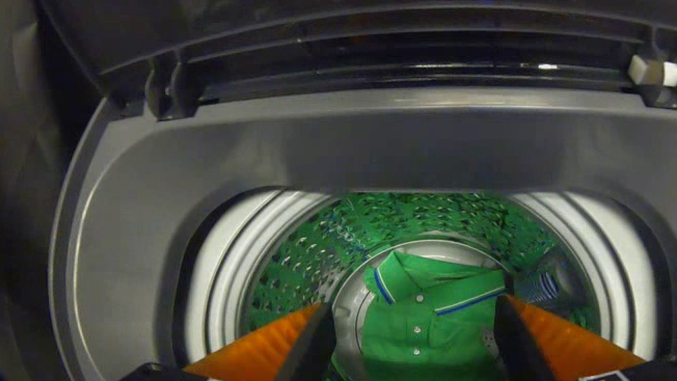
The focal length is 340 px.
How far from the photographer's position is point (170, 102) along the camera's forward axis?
6.04 inches

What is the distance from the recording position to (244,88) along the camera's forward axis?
0.503 feet

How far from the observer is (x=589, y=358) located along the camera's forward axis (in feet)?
0.242

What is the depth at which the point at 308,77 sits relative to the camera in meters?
0.143

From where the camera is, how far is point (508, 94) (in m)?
0.109

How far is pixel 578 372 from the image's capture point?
6.9cm

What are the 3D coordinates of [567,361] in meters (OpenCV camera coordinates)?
(0.070, 0.068, 0.076)

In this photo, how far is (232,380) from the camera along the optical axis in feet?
0.290

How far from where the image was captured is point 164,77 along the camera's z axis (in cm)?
15.1

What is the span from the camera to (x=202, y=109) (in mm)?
153
